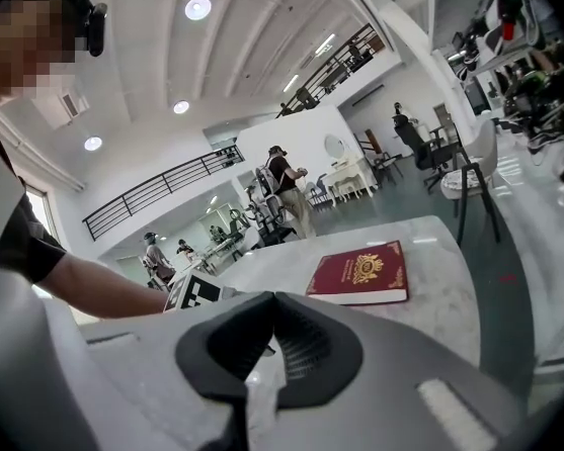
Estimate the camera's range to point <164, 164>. 430.3 centimetres
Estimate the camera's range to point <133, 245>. 431.3 centimetres
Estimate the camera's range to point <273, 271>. 70.2 centimetres
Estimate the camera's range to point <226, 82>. 483.8 centimetres
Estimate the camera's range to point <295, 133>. 373.3 centimetres
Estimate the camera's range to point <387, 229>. 49.0 centimetres
